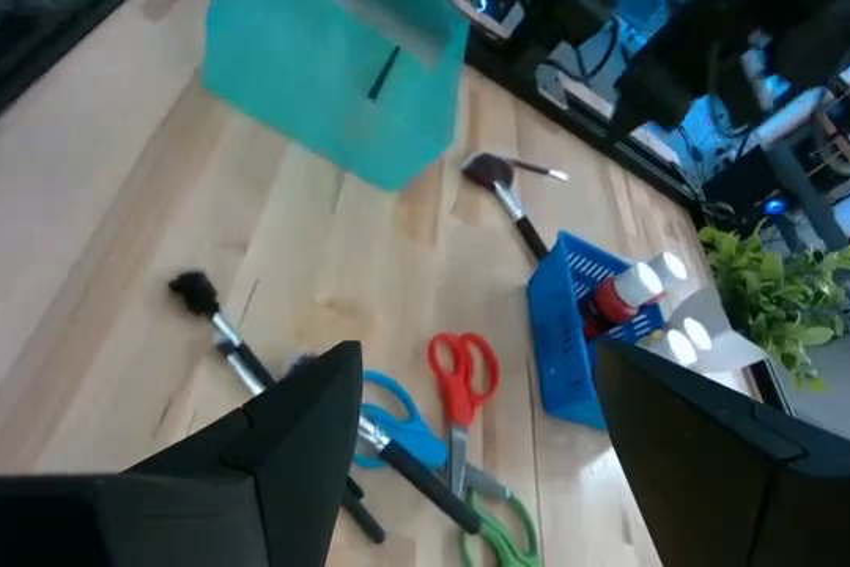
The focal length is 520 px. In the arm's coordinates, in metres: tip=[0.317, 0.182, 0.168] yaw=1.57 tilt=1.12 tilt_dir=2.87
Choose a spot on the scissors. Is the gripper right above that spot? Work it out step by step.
Scissors: at (461, 372)
Spot straight below the gripper: (268, 549)
Offset right in the picture: about 0.104 m
Offset up in the picture: about 0.119 m
Picture right, in the arm's axes = (cos(yaw), sin(yaw)) = (cos(1.57), sin(1.57)) = (0.001, 1.000)
Picture up, in the arm's axes = (-sin(yaw), cos(yaw)) = (-1.000, 0.001)
Move = offset right * picture right + offset up * picture up = 0.104 * (0.001, 1.000) + 0.119 * (-1.000, 0.001) = (-0.119, 0.104) m
Goal = tip + move = (0.317, 0.182) + (-0.119, 0.104) = (0.198, 0.286) m
Distance to move = sqrt((-0.119)^2 + 0.104^2) = 0.158 m
Lined up (within 0.02 m)? 0.158 >= 0.02, so no
